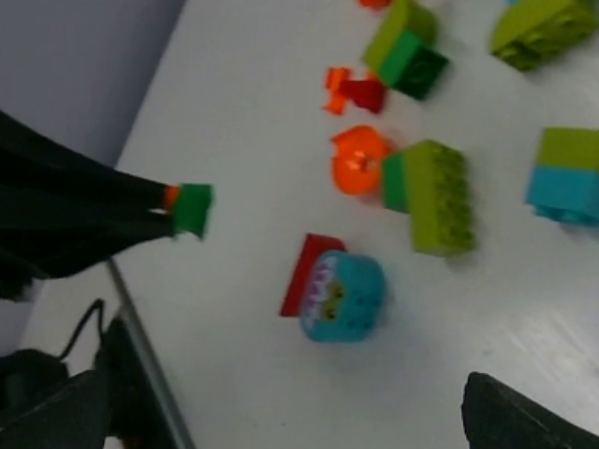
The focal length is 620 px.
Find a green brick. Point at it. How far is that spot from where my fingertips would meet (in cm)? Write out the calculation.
Where the fingertips would meet: at (283, 384), depth ≈ 14.9 cm
Green brick: at (566, 147), depth ≈ 29.3 cm
Forward = object depth - fingertip depth = 29.3 - 14.9 = 14.4 cm
Right of the fingertips ≈ 12.9 cm
Down from the fingertips ≈ -9.4 cm
Total distance = √(forward² + right² + down²) = √(14.4² + 12.9² + (-9.4)²) = 21.5 cm
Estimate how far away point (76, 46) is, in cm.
66.4
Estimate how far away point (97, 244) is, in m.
0.32
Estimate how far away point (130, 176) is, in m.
0.31
